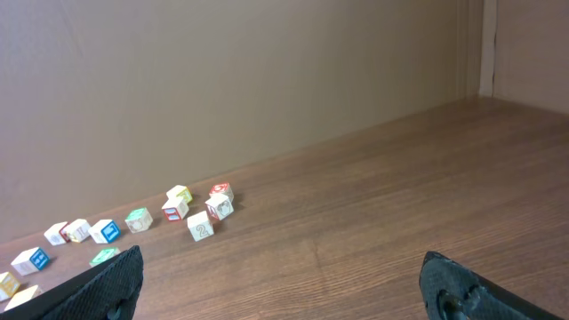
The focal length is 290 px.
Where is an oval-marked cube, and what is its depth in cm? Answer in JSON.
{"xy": [103, 231], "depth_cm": 49.4}
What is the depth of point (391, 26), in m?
0.57
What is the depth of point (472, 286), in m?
0.07
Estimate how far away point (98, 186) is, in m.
0.60
